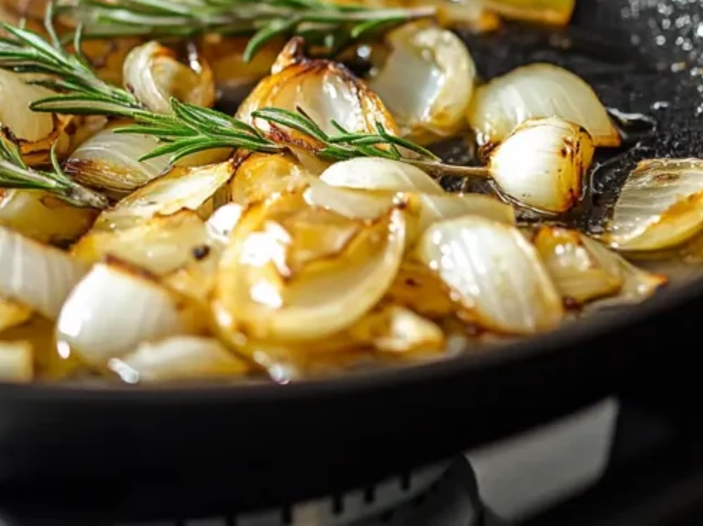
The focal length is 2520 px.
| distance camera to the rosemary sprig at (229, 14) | 51.9 cm |
